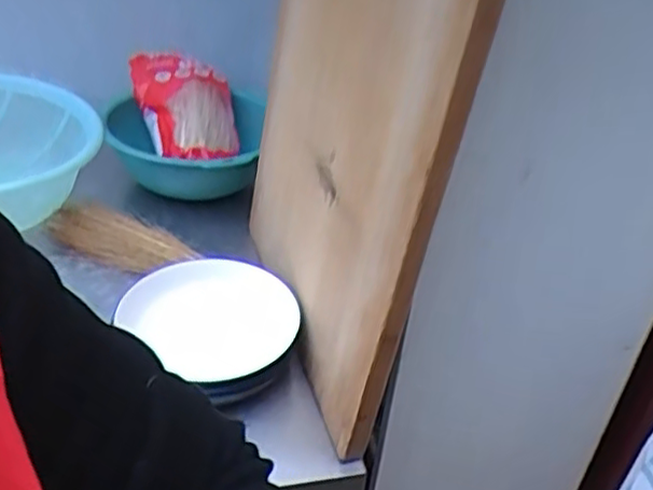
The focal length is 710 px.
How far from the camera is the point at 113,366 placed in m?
0.296

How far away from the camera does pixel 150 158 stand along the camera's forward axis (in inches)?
41.41

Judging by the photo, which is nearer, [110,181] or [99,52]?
[110,181]

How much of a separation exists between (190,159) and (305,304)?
34.1cm

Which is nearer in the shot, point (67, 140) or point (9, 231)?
point (9, 231)

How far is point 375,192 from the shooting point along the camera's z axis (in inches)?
25.38

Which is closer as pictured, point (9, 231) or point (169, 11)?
point (9, 231)

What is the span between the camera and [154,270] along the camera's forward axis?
941 millimetres

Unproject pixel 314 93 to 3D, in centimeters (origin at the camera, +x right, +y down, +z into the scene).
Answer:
(-1.5, -18.6, 86.5)

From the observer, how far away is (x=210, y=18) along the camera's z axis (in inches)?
45.68

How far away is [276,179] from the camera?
96.3cm

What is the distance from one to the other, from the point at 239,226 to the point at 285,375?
0.838 ft

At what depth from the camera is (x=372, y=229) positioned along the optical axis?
659 mm

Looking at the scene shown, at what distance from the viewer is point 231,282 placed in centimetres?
88.3

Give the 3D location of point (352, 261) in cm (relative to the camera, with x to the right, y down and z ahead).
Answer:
(2.6, 1.6, 71.0)

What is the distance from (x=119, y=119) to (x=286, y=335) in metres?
0.599

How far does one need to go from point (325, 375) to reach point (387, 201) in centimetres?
22.5

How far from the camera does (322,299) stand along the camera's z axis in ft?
2.561

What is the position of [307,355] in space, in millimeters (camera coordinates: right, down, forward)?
(-22, 129, 821)

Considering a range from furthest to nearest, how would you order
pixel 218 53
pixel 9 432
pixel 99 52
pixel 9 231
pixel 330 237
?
pixel 99 52, pixel 218 53, pixel 330 237, pixel 9 231, pixel 9 432

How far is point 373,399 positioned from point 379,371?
0.036 m

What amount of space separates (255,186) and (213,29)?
0.309 meters

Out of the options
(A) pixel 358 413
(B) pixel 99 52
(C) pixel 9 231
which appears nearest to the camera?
(C) pixel 9 231
